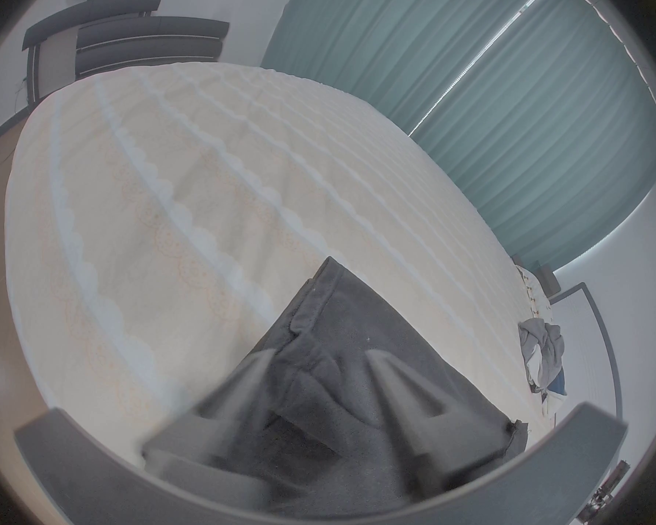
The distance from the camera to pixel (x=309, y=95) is 41.4 centimeters.
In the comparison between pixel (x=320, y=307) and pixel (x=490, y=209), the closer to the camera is pixel (x=320, y=307).
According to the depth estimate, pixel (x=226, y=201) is 13.9 centimeters from the camera.
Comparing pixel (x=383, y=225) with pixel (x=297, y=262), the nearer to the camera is pixel (x=297, y=262).
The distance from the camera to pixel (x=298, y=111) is 30.9 centimeters.
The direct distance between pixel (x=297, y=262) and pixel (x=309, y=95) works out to 53.0 centimeters.
